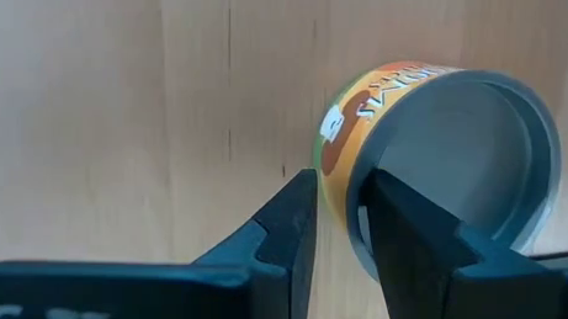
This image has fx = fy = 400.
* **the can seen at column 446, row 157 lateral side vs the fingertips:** Right.
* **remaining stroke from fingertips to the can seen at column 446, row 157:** 16 mm.
